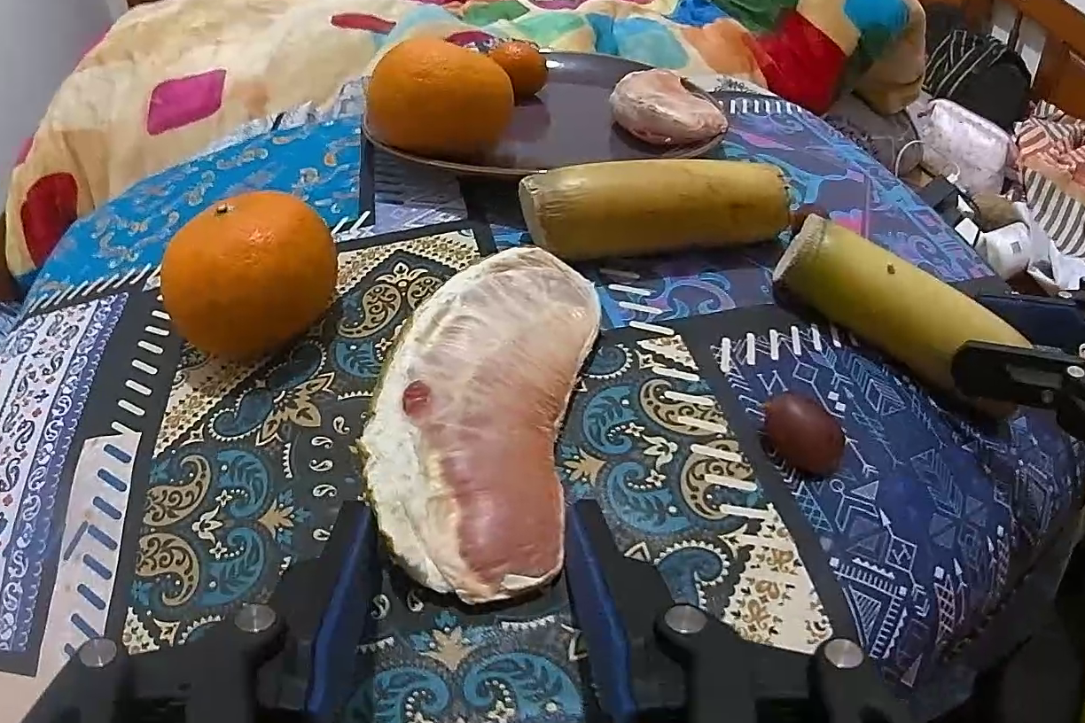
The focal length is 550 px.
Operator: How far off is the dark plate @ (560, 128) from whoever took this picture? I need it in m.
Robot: 0.266 m or so.
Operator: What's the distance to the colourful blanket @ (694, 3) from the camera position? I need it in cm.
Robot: Maybe 60.7 cm.
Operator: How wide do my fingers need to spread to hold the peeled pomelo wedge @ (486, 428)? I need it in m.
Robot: That'd be about 0.047 m.
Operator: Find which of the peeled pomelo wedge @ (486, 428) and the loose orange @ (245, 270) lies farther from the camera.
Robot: Looks like the loose orange.
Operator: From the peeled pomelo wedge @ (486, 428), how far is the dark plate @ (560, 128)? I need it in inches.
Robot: Roughly 8.2 in in a straight line.
